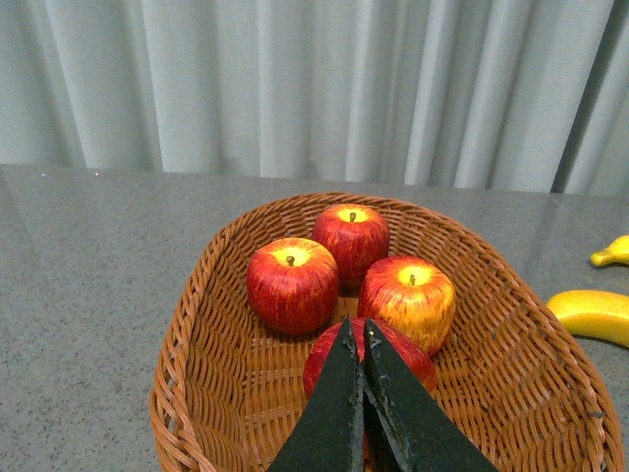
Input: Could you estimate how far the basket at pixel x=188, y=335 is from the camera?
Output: 22.8 centimetres
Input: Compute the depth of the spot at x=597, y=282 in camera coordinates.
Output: 41.0 centimetres
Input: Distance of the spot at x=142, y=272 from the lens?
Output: 39.5 centimetres
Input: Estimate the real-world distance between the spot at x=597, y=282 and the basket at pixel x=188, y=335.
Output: 41.4 centimetres
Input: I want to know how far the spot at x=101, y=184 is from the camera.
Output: 60.2 centimetres
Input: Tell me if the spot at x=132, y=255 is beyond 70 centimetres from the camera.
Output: No
